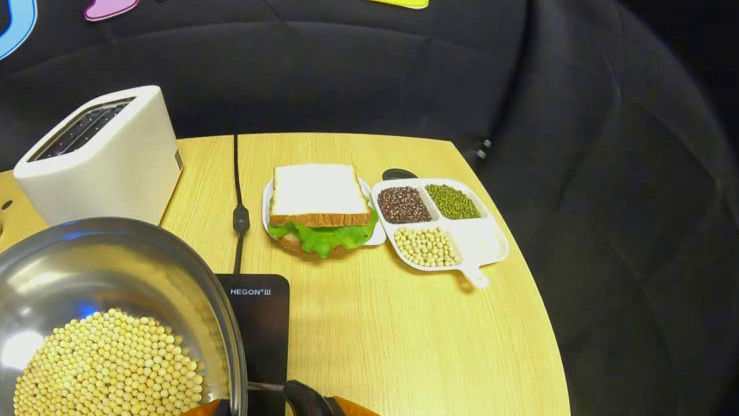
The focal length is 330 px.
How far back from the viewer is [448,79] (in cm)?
72.7

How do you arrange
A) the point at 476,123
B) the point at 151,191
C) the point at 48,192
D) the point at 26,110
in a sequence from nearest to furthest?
the point at 48,192, the point at 151,191, the point at 26,110, the point at 476,123

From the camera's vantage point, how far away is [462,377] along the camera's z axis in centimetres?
24.5

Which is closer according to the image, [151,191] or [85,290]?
[85,290]

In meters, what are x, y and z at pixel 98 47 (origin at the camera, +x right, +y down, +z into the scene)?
(-0.501, -0.431, 0.420)

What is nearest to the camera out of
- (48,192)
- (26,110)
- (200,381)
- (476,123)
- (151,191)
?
(200,381)

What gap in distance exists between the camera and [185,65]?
21.00 inches

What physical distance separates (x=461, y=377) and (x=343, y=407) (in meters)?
0.183

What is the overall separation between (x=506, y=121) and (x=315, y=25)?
1.854 ft

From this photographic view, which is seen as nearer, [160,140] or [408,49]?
[160,140]

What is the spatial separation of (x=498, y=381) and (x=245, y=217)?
13.04 inches

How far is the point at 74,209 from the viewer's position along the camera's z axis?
0.220m

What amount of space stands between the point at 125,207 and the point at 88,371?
0.646 feet

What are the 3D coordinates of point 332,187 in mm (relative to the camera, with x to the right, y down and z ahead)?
(-41, -26, 365)

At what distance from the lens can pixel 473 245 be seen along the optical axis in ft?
1.191

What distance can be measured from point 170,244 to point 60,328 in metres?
0.146

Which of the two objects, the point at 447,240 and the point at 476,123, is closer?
the point at 447,240

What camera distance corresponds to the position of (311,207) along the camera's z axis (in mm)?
328

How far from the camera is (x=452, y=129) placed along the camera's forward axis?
0.847 metres

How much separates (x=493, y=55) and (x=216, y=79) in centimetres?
66.2

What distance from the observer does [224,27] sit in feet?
1.661

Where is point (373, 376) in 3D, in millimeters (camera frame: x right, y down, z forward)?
(12, 154, 235)

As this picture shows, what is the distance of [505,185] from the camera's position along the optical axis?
0.880 metres
